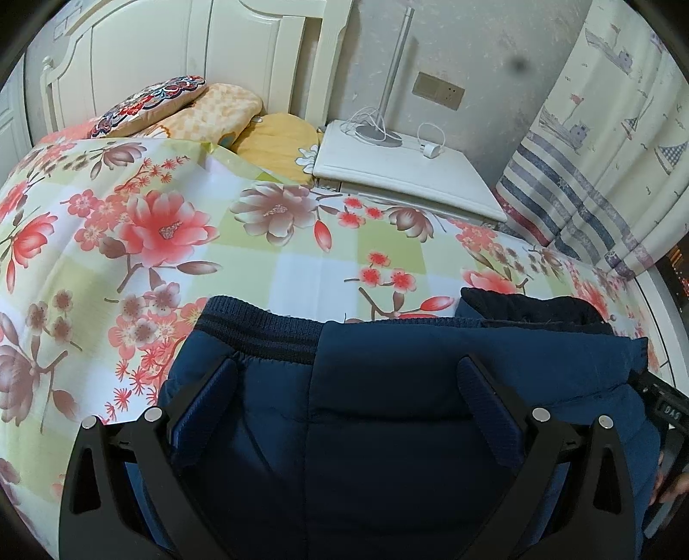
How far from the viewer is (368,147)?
67.3 centimetres

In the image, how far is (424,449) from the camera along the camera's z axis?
95 millimetres

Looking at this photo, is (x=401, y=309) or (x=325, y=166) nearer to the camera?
(x=401, y=309)

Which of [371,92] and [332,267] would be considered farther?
[371,92]

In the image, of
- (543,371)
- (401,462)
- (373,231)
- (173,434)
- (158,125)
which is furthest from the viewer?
(158,125)

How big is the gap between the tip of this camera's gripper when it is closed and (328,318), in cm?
4.0

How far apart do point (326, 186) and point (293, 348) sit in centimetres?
53.6

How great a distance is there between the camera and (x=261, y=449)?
9.1 centimetres

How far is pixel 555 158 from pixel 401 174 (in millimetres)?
477

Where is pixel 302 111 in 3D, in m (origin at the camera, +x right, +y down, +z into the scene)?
(-0.148, -0.585, 0.753)

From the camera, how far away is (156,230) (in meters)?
0.166

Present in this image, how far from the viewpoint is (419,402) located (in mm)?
105

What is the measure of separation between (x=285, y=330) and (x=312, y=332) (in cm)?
1.3

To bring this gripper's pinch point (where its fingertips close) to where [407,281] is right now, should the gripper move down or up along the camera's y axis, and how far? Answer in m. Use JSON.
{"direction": "up", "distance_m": 0.038}

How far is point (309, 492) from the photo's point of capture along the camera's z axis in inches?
3.26

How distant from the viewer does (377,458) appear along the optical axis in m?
0.093

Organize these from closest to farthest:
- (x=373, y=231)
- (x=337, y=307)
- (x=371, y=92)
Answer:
(x=337, y=307) < (x=373, y=231) < (x=371, y=92)

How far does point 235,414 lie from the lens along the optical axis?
0.098 meters

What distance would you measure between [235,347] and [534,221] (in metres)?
0.863

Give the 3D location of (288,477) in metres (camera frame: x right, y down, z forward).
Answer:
(-0.023, 0.078, 0.086)

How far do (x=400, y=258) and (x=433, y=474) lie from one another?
161 mm

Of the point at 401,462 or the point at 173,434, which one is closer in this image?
the point at 173,434

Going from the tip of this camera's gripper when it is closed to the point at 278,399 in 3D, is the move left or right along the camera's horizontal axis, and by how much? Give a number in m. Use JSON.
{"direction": "left", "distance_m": 0.029}

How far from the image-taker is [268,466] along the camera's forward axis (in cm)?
8.7

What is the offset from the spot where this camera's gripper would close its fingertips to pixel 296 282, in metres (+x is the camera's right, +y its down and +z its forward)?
(-0.033, -0.037, 0.047)

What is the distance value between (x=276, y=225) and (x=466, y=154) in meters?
0.960

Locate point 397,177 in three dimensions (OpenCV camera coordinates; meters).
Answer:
(0.122, -0.258, 0.596)
